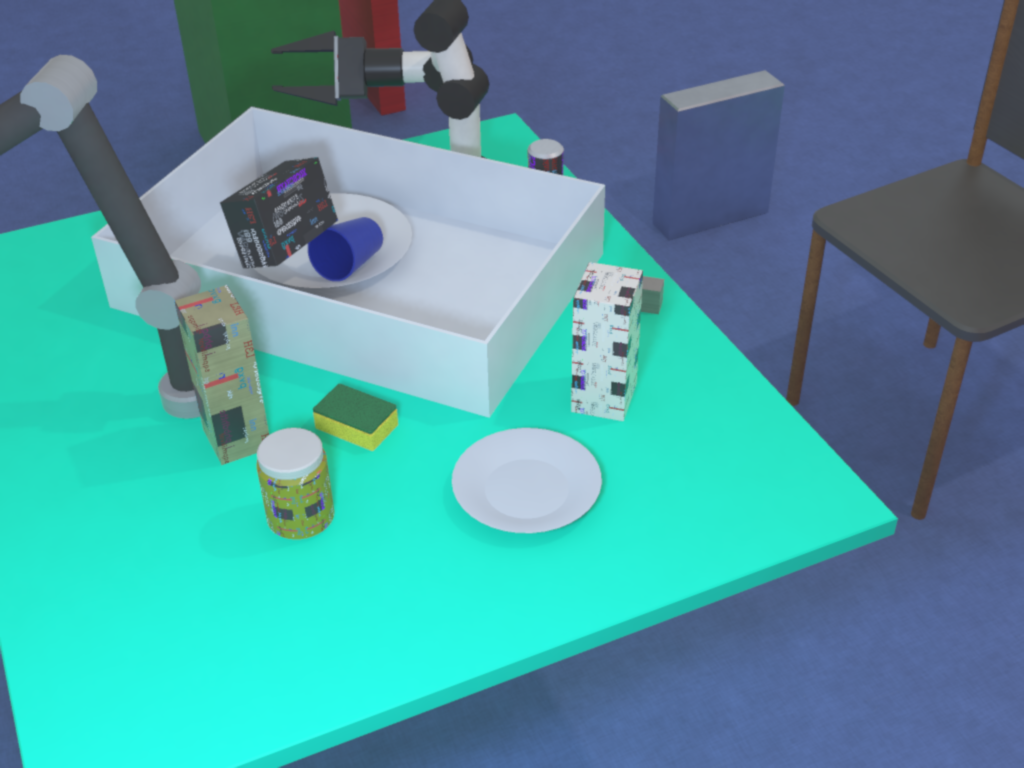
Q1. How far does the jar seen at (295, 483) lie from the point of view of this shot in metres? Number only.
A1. 1.46

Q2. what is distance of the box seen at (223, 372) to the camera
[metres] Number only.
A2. 1.54

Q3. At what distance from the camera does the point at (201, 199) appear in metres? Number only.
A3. 2.01

